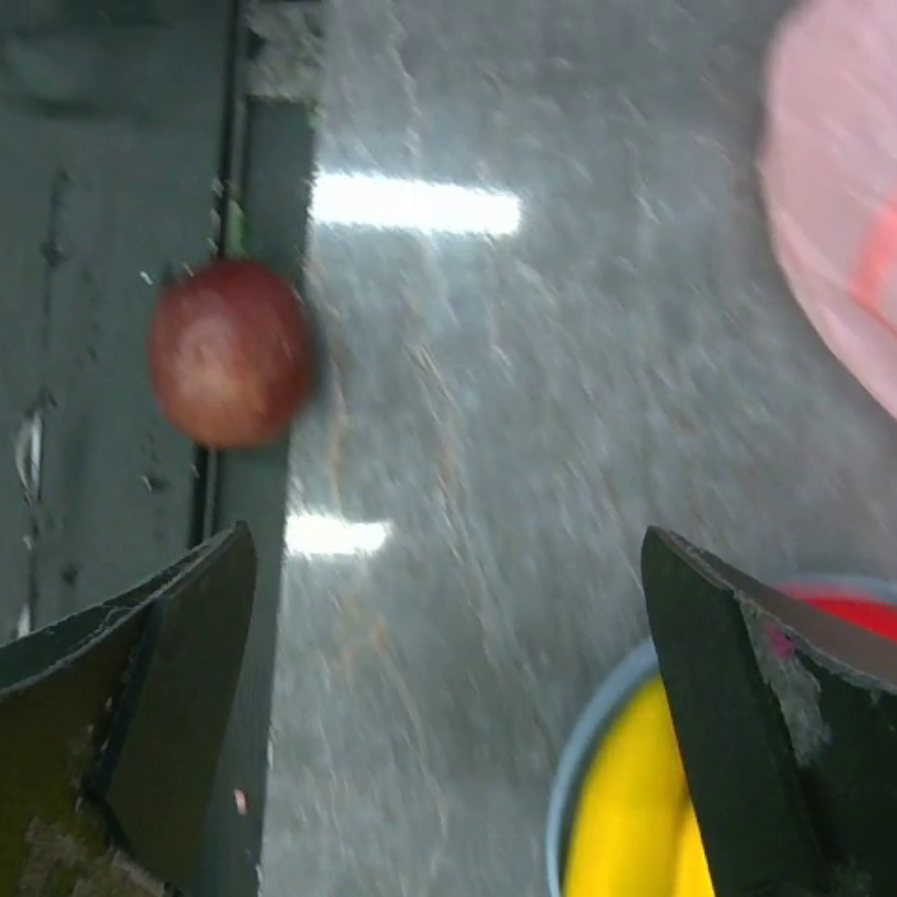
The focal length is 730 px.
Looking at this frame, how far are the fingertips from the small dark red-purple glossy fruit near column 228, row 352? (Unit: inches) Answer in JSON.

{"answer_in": 4.8}

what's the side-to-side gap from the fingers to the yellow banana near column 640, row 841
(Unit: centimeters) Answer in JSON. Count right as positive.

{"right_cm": 6.3}

